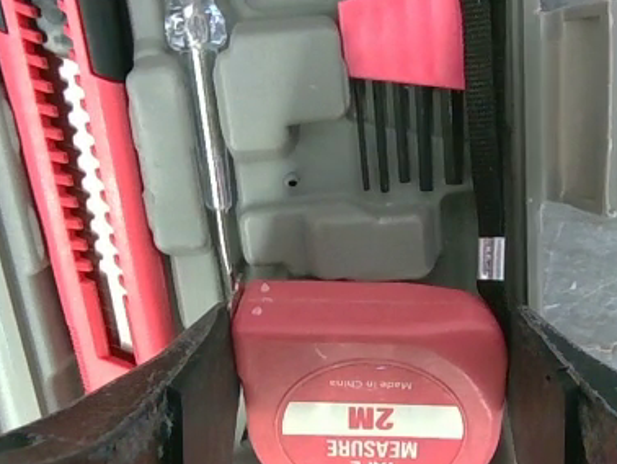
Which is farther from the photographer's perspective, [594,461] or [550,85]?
[550,85]

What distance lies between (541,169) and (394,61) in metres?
0.037

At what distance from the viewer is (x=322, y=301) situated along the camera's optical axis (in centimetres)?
13.4

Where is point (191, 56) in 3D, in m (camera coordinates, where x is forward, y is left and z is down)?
(0.133, 0.023, -0.035)

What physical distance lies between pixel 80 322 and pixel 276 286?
0.163ft

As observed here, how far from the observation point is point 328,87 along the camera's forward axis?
130mm

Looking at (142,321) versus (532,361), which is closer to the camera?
(532,361)

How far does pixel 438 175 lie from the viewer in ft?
0.440

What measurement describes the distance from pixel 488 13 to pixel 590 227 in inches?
2.83

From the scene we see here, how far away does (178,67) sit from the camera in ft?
0.440

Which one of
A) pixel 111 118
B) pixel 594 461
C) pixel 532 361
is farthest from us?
pixel 111 118

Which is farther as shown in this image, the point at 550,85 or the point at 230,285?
the point at 230,285

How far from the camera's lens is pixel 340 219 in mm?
137

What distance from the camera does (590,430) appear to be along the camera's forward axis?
0.085 metres

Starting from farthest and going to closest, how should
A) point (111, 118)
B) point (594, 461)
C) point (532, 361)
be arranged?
point (111, 118) > point (532, 361) > point (594, 461)

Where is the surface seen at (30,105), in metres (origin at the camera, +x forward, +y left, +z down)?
(0.138, 0.056, -0.026)

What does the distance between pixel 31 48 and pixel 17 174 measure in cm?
2.7

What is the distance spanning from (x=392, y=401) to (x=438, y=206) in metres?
0.042

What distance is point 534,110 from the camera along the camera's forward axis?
12.4cm

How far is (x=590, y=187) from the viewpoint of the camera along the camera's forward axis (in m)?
0.126

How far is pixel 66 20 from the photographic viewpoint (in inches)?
5.29

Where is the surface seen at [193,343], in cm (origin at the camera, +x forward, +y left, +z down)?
(12.0, 2.1, 2.1)

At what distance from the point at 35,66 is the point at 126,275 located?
47 millimetres
